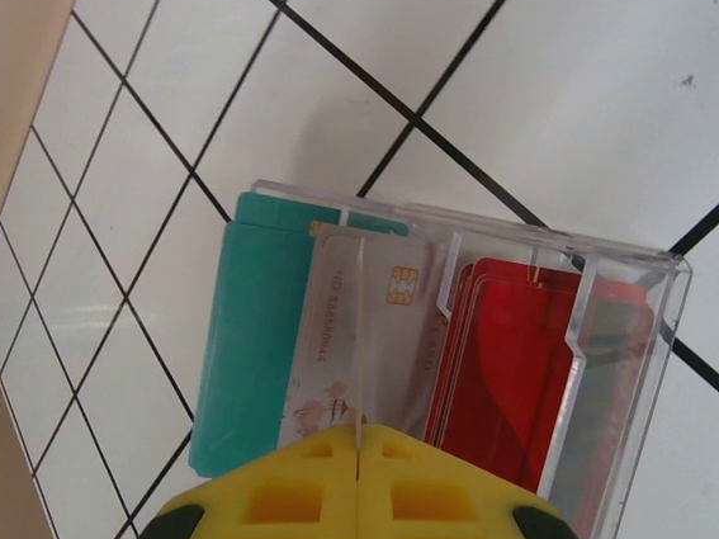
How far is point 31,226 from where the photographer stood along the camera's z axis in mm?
401

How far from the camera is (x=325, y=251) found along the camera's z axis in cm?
14.0

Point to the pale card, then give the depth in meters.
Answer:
(354, 329), 0.144 meters

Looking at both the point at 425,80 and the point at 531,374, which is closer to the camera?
the point at 531,374

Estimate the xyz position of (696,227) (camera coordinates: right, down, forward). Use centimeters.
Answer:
(9.6, -1.2, 14.3)

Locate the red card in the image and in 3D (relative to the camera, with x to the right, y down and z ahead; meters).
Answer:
[506,367], at (0.038, 0.025, 0.131)

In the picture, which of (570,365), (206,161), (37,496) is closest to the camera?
(570,365)

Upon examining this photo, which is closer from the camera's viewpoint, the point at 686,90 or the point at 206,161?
the point at 686,90

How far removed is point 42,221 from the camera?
0.388m

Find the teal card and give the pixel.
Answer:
(254, 329)

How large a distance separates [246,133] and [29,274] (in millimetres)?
270

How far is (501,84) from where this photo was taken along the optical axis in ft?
0.577

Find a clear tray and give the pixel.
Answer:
[633, 343]

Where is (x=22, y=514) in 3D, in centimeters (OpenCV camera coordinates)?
(-27.9, 20.3, 40.7)

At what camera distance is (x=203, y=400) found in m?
0.160

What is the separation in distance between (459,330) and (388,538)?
0.078 meters

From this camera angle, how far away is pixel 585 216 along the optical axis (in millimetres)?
160

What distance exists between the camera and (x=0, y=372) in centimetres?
43.6

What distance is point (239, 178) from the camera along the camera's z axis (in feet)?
0.836

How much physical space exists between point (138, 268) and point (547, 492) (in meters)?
0.263

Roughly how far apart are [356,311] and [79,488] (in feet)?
1.059
